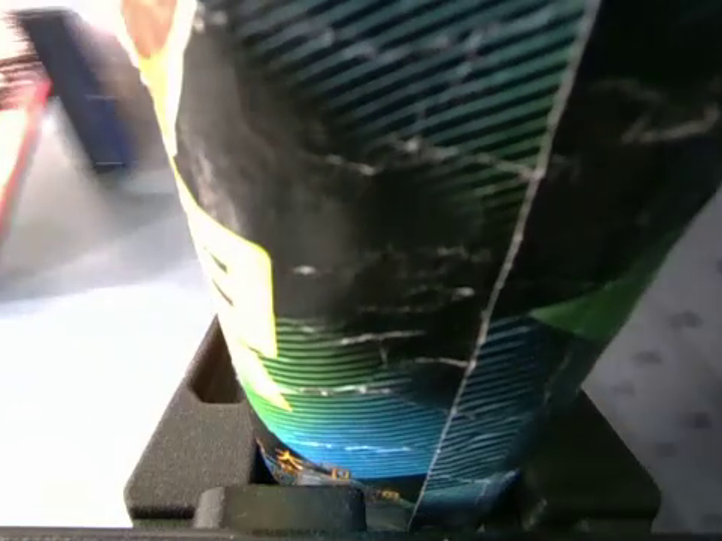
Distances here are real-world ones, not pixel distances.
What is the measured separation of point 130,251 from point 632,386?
0.898 ft

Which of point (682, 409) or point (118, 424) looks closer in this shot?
point (682, 409)

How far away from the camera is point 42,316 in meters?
0.260

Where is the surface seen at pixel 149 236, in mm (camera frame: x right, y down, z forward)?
(-135, -22, 305)

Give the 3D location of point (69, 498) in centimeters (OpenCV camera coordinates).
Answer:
(-12.4, 9.7, 20.0)

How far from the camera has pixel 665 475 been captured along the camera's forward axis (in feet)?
0.622

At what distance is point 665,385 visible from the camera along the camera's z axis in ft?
0.599

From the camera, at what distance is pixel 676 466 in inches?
7.25

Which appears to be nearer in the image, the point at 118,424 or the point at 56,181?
the point at 118,424

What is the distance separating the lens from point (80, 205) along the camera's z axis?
0.326 m

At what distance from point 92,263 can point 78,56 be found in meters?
0.121

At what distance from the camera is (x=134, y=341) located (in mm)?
251

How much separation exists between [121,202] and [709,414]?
33.5cm

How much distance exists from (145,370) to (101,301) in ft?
0.189

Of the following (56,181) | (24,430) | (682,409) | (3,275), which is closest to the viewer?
(682,409)

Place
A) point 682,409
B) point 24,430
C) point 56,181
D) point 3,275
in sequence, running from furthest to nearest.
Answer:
1. point 56,181
2. point 3,275
3. point 24,430
4. point 682,409

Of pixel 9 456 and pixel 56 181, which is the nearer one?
pixel 9 456

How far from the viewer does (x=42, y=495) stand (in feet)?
0.660

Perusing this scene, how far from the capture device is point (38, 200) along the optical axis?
1.071ft

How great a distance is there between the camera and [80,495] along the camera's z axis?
0.201 meters

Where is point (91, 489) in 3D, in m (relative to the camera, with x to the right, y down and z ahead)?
(-0.116, 0.094, 0.203)

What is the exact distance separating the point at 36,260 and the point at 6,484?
138 millimetres

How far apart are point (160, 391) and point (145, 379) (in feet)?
0.038
